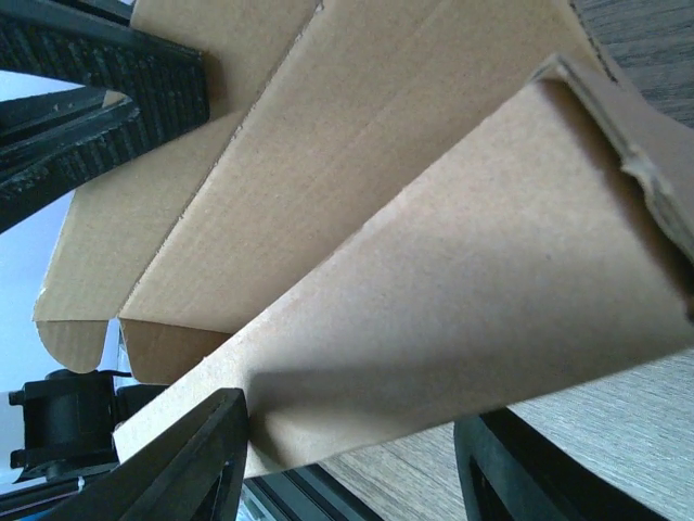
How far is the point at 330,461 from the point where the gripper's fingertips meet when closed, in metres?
0.206

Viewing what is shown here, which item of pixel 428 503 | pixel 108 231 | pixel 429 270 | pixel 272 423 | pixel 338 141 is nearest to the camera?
pixel 429 270

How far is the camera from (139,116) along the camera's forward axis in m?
0.089

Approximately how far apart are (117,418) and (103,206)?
347mm

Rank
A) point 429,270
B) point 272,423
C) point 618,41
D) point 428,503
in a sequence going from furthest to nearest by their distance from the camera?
point 428,503 > point 618,41 > point 272,423 > point 429,270

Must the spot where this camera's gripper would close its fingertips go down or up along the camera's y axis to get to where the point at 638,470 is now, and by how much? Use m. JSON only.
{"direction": "down", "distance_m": 0.040}

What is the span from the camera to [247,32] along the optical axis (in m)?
0.086

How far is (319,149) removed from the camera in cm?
10.9

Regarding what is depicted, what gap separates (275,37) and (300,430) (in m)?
0.079

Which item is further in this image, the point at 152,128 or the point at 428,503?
the point at 428,503

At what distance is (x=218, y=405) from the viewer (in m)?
0.083

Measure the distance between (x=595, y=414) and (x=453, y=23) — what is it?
0.149 meters

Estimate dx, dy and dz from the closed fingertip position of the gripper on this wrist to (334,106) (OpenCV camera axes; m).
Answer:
(-0.004, -0.070, 0.003)

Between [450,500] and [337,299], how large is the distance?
18.5 cm

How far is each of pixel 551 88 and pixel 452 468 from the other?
203 millimetres

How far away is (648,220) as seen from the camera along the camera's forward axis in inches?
1.57

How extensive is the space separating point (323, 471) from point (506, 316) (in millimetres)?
269

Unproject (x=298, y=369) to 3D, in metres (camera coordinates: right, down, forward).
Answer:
(-0.008, 0.020, 0.078)

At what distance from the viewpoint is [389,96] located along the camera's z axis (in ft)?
0.313

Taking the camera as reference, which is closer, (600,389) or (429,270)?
(429,270)

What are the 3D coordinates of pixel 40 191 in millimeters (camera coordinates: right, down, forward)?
(-66, -15, 91)

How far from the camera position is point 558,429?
16.8cm

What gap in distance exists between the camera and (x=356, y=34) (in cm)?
8.5

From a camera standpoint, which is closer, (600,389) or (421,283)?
(421,283)

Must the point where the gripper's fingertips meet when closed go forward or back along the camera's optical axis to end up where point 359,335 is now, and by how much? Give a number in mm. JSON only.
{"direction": "back", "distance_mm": 29}

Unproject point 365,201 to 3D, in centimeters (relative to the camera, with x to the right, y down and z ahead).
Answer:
(0.6, -1.7, 12.4)

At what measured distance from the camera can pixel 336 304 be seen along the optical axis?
0.069m
